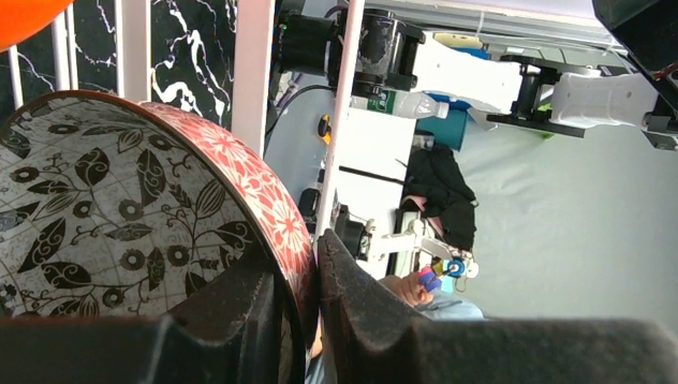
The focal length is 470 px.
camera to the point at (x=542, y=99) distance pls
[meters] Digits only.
0.620
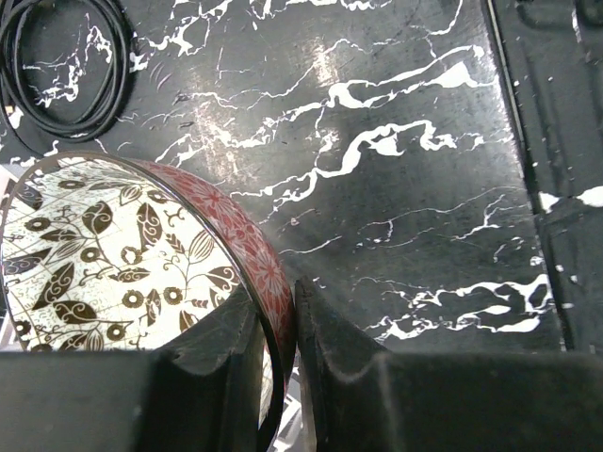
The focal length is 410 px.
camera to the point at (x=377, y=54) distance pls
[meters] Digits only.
0.286
